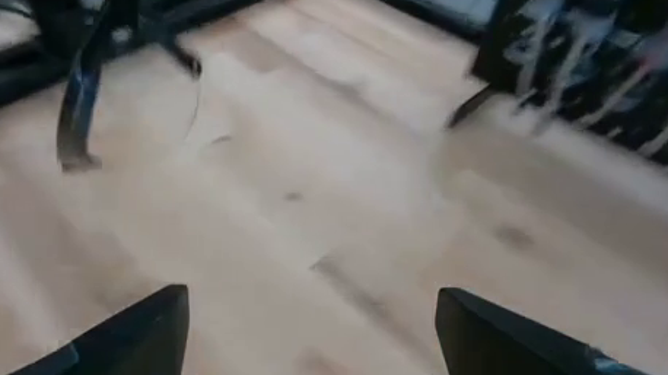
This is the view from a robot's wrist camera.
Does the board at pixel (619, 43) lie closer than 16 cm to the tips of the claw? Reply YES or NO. NO
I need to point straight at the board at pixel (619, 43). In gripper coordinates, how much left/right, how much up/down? right 23.6 cm, up 5.8 cm
